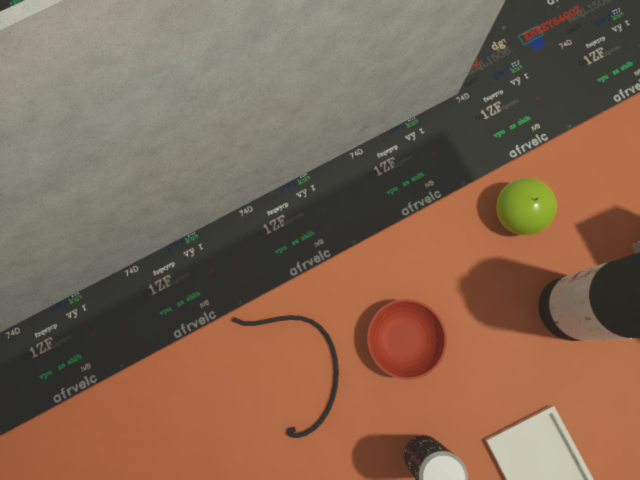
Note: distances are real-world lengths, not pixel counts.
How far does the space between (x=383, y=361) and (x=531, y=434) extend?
0.215 metres

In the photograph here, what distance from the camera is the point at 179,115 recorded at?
0.984 metres

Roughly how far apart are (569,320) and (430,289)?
0.181 m

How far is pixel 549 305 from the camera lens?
750 mm

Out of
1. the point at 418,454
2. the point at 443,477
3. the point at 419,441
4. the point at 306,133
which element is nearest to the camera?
the point at 443,477

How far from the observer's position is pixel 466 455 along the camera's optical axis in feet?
2.474

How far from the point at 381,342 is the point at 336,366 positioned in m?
0.068

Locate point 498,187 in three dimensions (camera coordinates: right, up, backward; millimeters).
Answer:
(255, 75, -823)

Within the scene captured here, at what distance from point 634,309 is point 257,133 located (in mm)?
846

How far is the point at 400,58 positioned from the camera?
123.8 cm

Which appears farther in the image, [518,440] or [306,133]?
[306,133]

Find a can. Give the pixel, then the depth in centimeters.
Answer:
(432,460), 62.6 centimeters

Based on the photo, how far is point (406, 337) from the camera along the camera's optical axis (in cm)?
78.0

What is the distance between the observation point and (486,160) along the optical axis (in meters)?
1.646

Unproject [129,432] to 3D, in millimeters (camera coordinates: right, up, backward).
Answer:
(-252, -255, -764)

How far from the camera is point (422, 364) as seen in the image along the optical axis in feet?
2.504

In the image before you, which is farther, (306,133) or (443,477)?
(306,133)

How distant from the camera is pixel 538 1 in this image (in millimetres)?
1740
